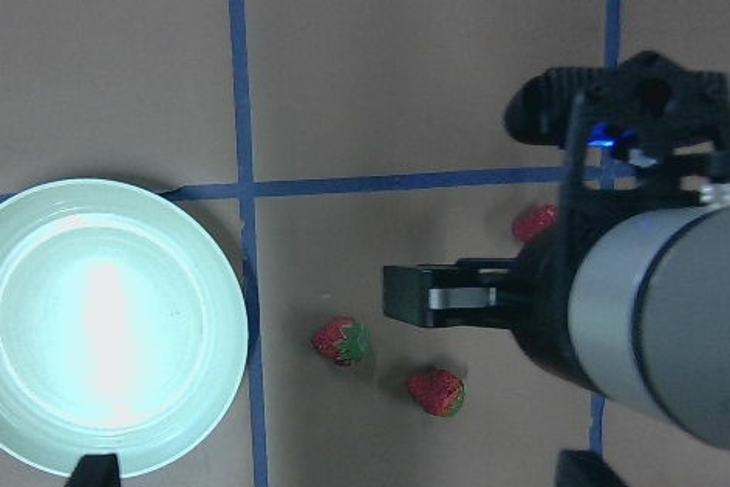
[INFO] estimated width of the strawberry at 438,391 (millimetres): 35
